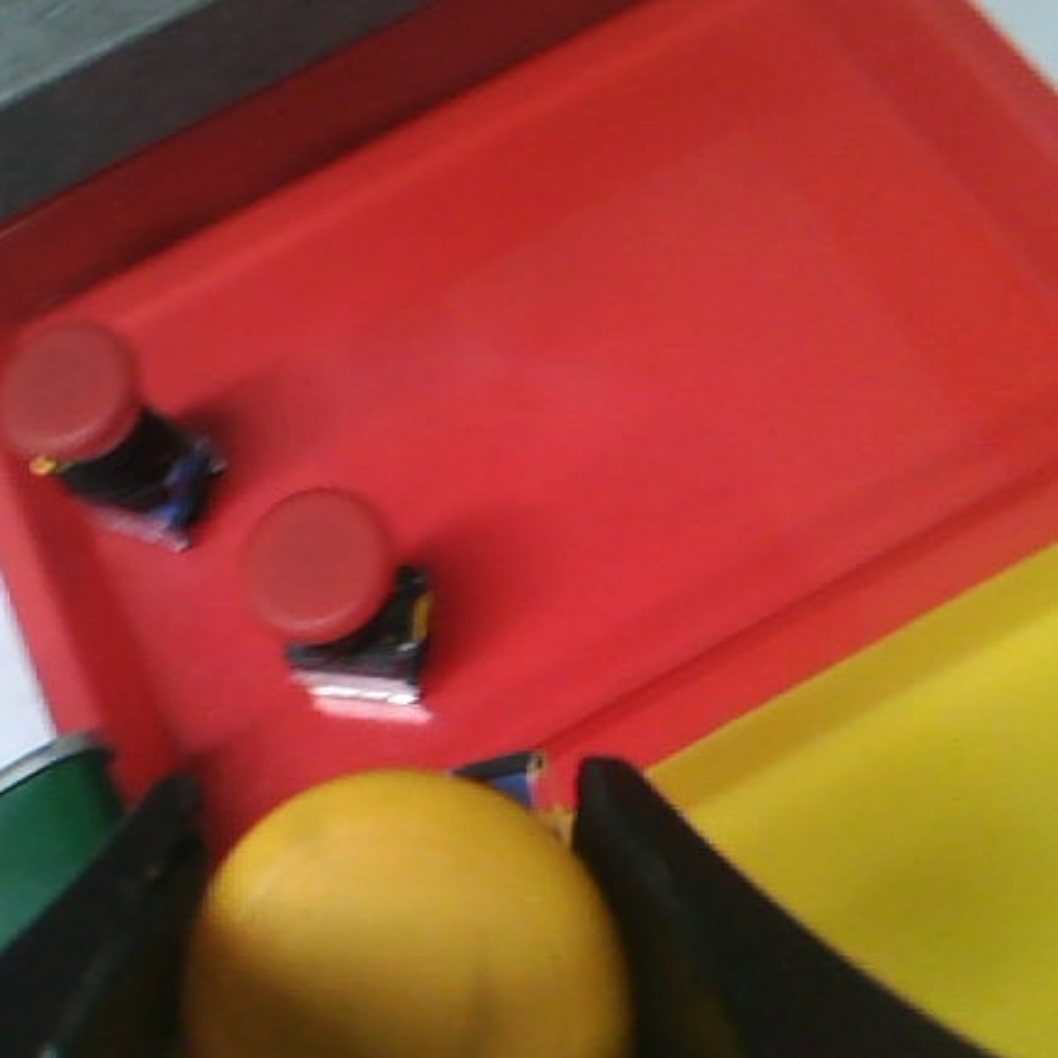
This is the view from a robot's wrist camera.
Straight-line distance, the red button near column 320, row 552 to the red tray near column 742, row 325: 16.7 cm.
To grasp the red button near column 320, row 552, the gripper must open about 3.4 cm.
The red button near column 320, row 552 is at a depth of 28.2 cm.
